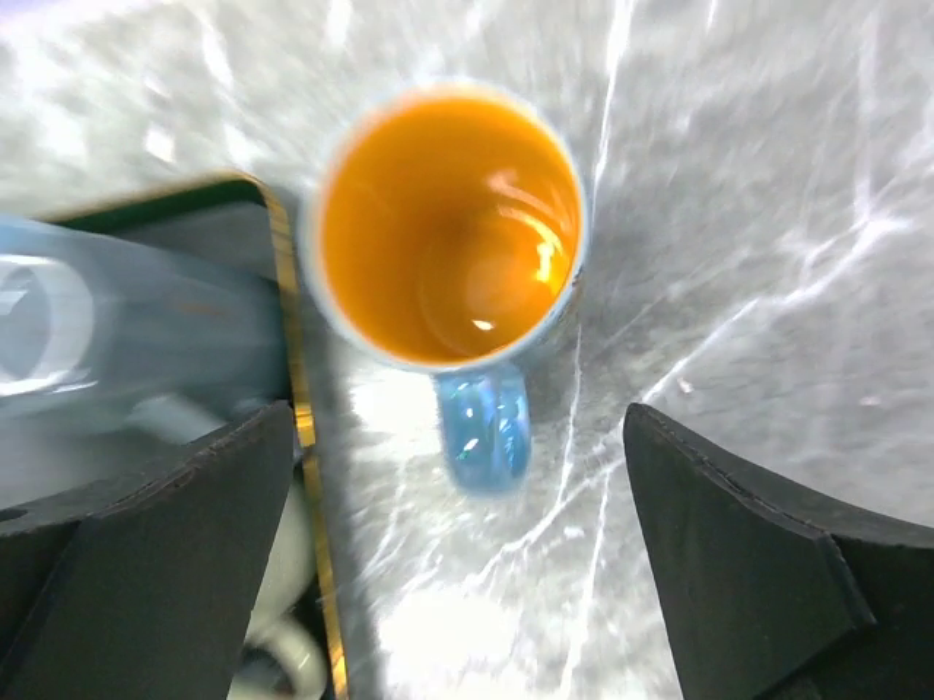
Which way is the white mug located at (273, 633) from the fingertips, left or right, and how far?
Left by 8.7 cm

